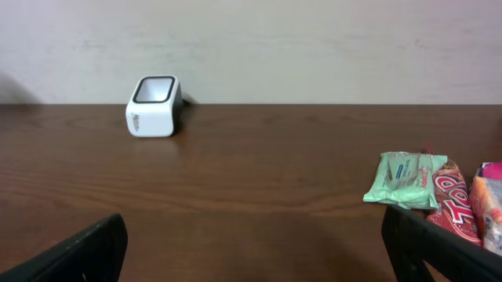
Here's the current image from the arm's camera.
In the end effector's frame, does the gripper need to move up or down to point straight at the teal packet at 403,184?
You'd move down.
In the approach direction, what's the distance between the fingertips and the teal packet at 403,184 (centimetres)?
19.7 cm more.
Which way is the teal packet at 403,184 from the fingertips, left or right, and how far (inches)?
Estimate: 7.6 in to the right.
